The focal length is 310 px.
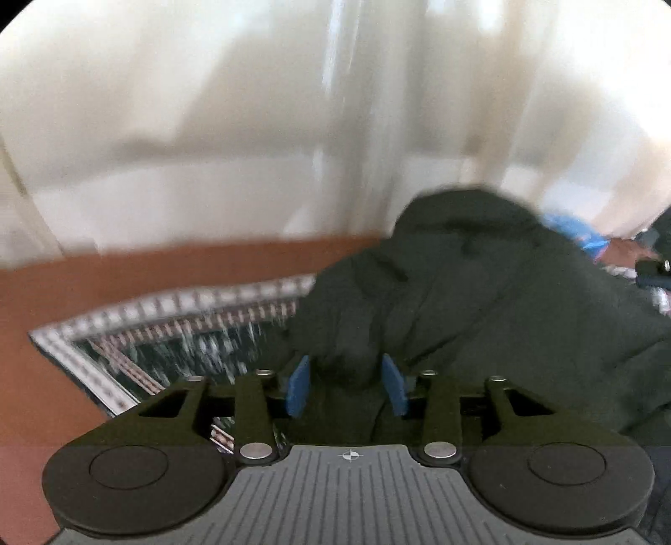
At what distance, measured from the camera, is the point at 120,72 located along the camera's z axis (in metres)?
0.183

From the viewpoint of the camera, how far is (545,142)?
0.357m

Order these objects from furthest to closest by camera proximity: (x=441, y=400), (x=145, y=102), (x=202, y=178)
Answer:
(x=202, y=178) > (x=145, y=102) > (x=441, y=400)

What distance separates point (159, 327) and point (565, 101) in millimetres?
582

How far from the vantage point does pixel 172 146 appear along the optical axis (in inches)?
10.72

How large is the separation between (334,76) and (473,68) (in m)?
0.160

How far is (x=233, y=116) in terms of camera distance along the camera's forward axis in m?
0.268

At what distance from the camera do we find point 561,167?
0.400m

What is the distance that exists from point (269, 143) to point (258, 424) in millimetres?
304

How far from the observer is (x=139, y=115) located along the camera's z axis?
0.745 ft

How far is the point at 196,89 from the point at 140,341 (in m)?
0.246

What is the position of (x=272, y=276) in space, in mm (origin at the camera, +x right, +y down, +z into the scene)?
(-75, -9, 338)

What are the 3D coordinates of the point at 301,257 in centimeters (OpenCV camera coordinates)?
(-4.7, -3.2, 36.8)

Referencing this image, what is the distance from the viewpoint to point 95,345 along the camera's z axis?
24.0cm

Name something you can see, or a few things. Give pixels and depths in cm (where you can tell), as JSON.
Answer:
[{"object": "patterned rug", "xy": [176, 336], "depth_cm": 26.7}, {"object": "dark green garment", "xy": [482, 302]}]

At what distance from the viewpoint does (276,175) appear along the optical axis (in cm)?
33.8

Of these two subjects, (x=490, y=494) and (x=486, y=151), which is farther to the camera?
(x=486, y=151)

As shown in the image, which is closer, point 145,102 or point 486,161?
point 145,102
